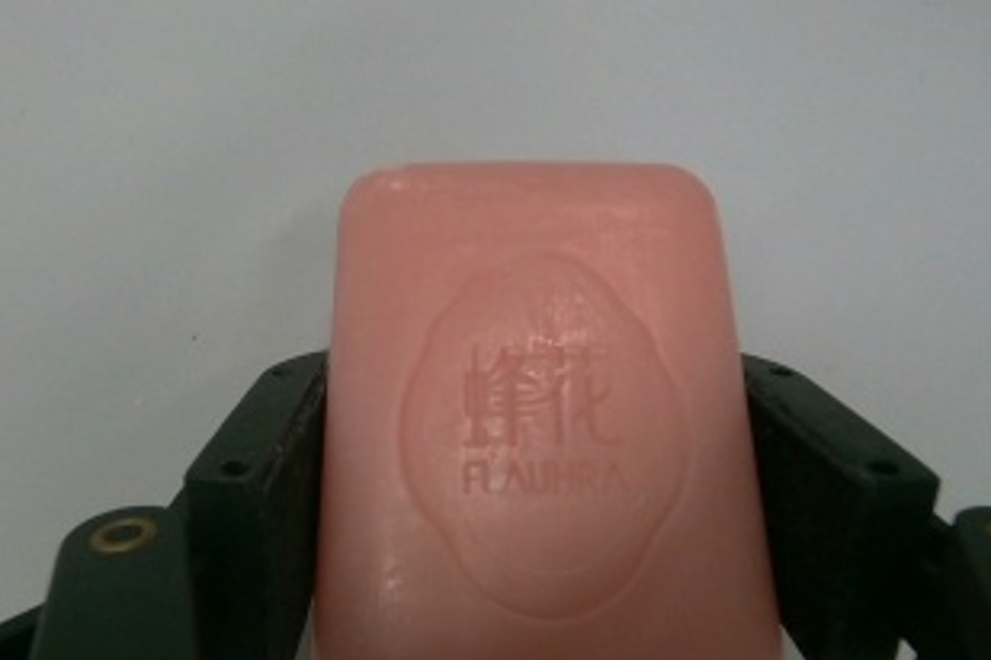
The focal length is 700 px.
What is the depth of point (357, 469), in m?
0.071
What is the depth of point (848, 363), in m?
0.111
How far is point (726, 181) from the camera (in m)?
0.123
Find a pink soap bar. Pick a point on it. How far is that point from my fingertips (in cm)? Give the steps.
Where the fingertips would meet: pixel (512, 402), depth ≈ 11.2 cm
Pink soap bar: pixel (546, 597), depth ≈ 6.5 cm
Ahead = object depth - fingertip depth = 6.5 - 11.2 = -4.7 cm
Right of the fingertips ≈ -0.1 cm
Down from the fingertips ≈ 1.6 cm
Total distance = √(ahead² + right² + down²) = √((-4.7)² + (-0.1)² + 1.6²) = 5.0 cm
